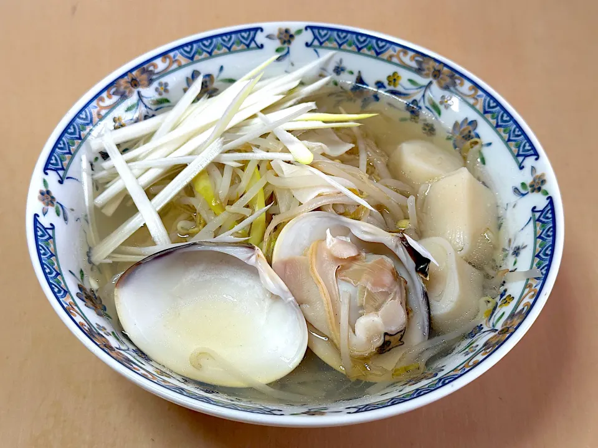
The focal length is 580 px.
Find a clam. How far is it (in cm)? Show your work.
Position in the image: (213, 313)
Opposite edges: (116, 284), (305, 345)
Apparent size = sqrt((305 - 116)^2 + (345 - 284)^2) = 199 px
Physical size ≈ 7.2 cm
Distance = focal length * physical size / apparent size = 580 * 7.2 / 199 = 21.0 cm
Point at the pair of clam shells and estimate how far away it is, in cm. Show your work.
Position in the image: (279, 301)
Opposite edges: (119, 318), (423, 289)
Apparent size = sqrt((423 - 119)^2 + (318 - 289)^2) = 305 px
Physical size ≈ 11.2 cm
Distance = focal length * physical size / apparent size = 580 * 11.2 / 305 = 21.3 cm
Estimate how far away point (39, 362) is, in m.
0.230
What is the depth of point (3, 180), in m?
0.275
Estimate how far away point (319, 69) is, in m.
0.280
